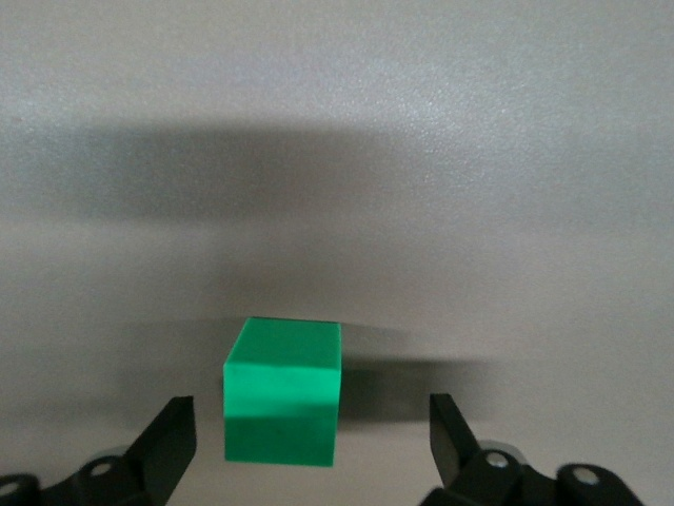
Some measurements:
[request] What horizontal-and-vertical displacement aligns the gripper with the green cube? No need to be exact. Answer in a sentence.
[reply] The horizontal and vertical correction to target the green cube is 1 cm to the left and 3 cm up.
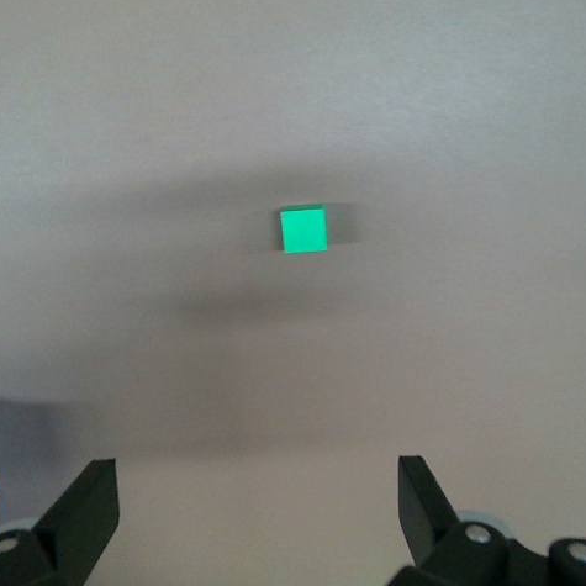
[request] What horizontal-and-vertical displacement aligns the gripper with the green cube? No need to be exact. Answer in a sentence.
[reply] The horizontal and vertical correction to target the green cube is 2 cm to the right and 9 cm up.
